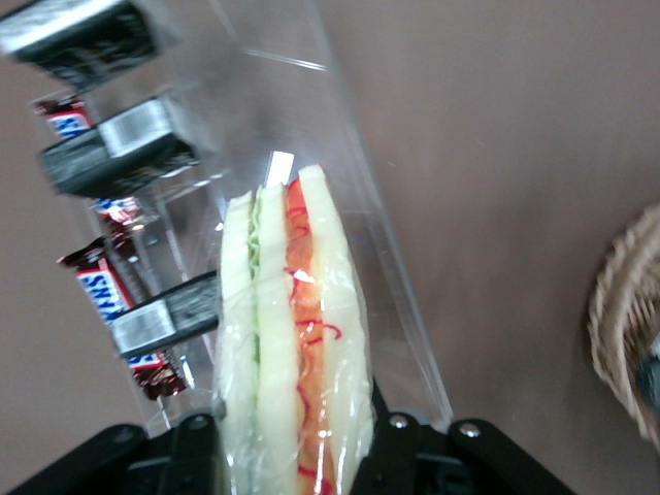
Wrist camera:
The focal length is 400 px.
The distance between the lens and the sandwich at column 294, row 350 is 4.4in.
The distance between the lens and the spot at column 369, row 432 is 4.1in.
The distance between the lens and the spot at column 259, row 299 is 4.8in.
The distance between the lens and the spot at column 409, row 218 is 13.1in.
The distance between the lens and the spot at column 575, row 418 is 13.0in.
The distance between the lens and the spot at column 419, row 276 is 13.2in.
